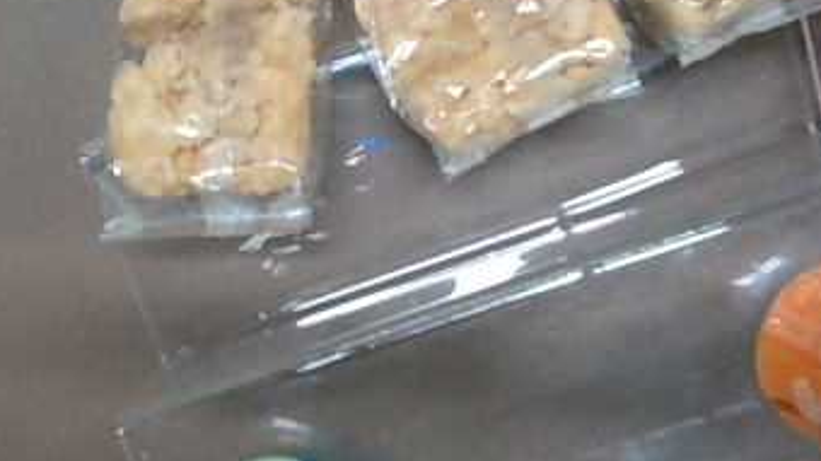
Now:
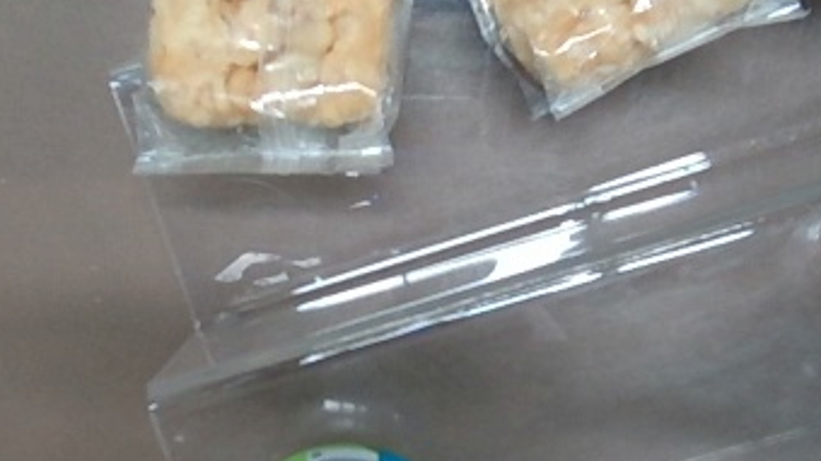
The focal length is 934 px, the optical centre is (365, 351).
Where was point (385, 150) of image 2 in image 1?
[305, 213]
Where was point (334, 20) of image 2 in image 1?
[259, 108]
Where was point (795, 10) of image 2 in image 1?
[634, 87]
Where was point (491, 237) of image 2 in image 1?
[410, 272]
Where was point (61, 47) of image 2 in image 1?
[39, 125]
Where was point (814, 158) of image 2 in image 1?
[680, 196]
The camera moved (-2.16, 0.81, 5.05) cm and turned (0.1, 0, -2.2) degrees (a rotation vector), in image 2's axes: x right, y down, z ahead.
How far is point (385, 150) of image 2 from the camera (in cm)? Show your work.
In image 1: (305, 213)
Lens distortion: small
With the camera's turn undone = (305, 213) rotated by (-0.1, 0, 2.2) degrees = (310, 212)
Disparity in x = 310 - 385 = -75 px
Pixels from centre = 310 - 365 = -55 px
Depth = (focal length * move right - pixels from centre * move ahead) / disparity = (934 * (-2.16) - (-55) * 5.05) / (-75) = (-2017.44 - (-277.75)) / (-75) = -1739.69 / (-75) = 23.2 cm
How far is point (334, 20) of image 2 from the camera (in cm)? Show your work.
In image 1: (259, 108)
Lens distortion: small
With the camera's turn undone = (259, 108) rotated by (-0.1, 0, 2.2) degrees = (268, 106)
Disparity in y = 106 - 20 = 86 px
Pixels from centre = 106 - 351 = -245 px
Depth = (focal length * move down - pixels from centre * move ahead) / disparity = (934 * 0.81 - (-245) * 5.05) / 86 = (756.54 - (-1237.25)) / 86 = 1993.79 / 86 = 23.2 cm
